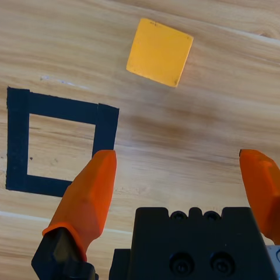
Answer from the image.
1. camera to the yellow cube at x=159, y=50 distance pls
16.4 cm
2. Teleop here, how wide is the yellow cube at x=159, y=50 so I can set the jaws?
4.0 cm
